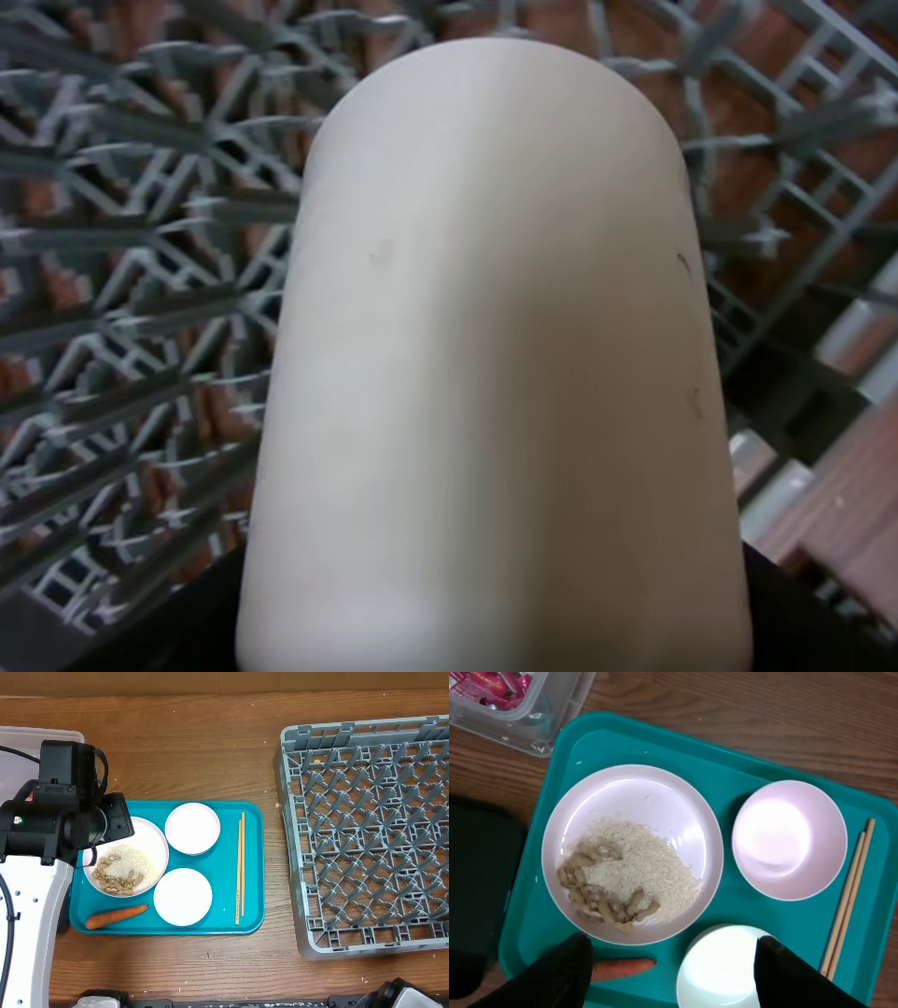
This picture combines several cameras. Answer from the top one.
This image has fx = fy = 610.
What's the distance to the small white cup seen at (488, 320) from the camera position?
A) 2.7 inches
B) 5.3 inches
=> A
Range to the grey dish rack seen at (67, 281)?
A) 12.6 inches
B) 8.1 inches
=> A
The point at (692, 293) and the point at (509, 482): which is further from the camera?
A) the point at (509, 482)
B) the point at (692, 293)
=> B
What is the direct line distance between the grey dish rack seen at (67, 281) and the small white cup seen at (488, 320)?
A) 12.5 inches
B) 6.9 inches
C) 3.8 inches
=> A
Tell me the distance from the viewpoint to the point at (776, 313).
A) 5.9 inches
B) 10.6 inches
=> B
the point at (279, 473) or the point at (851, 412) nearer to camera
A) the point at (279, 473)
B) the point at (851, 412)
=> A
